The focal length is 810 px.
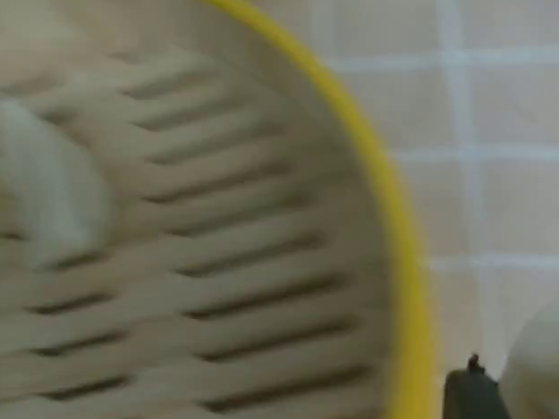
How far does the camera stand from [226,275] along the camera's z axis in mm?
257

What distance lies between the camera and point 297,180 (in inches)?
10.20

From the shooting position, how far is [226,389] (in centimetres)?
24.2

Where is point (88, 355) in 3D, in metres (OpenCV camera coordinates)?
(-0.060, 0.046, 0.254)

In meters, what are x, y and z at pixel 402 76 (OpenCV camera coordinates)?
(0.047, -0.050, 0.309)

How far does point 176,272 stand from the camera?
0.26m

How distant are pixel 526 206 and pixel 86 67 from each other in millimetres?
165

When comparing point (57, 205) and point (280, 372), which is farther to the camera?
point (57, 205)

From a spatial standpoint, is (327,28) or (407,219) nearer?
(407,219)

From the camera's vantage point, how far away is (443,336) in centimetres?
26.6

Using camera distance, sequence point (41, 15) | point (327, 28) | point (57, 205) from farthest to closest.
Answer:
point (327, 28)
point (41, 15)
point (57, 205)

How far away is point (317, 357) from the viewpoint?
23.8 cm

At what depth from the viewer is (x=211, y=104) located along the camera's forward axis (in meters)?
0.28

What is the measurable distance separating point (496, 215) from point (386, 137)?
0.05 meters

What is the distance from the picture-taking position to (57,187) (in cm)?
26.7

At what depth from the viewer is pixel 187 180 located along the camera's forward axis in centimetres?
27.5

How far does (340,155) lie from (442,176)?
0.210 ft

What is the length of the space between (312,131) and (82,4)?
0.10m

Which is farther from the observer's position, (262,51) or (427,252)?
(427,252)

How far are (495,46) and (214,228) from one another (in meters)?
0.13

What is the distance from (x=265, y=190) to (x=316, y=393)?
0.226ft

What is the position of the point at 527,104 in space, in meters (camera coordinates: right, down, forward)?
(0.090, -0.038, 0.296)

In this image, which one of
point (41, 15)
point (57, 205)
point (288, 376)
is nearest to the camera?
point (288, 376)
